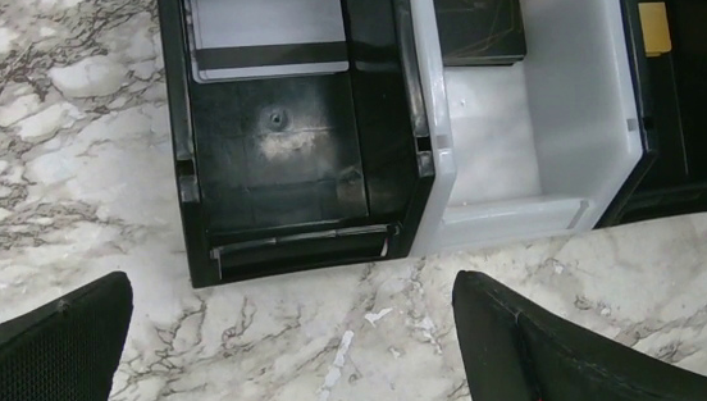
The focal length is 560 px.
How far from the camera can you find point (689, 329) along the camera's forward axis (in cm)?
40.3

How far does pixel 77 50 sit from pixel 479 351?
277 millimetres

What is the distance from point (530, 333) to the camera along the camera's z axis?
101 mm

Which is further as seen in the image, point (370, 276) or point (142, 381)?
point (370, 276)

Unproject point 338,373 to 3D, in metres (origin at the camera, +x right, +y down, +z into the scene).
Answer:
(-0.009, 0.103, 0.328)

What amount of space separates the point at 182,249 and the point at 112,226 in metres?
0.040

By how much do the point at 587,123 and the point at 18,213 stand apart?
32.3 cm

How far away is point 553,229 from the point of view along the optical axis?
353mm

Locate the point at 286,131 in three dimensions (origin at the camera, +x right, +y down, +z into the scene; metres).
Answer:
(-0.040, -0.041, 0.328)

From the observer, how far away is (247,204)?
0.318 metres

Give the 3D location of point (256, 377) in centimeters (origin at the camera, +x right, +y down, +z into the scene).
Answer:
(-5.6, 10.2, 31.4)

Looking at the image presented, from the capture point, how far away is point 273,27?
329 mm

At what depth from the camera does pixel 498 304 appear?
0.388ft

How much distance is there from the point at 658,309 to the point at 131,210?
1.171ft

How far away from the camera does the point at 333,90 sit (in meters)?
0.337

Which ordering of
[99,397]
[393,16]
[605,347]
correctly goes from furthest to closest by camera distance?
1. [393,16]
2. [99,397]
3. [605,347]

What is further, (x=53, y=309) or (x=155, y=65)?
(x=155, y=65)

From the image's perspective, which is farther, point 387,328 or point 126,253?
point 387,328

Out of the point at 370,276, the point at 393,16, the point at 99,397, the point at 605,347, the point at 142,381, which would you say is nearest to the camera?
the point at 605,347

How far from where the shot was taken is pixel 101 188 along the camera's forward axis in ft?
0.979

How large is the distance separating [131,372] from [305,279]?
0.359ft

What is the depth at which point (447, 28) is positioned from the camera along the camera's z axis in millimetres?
349

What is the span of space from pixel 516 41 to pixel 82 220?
0.284m
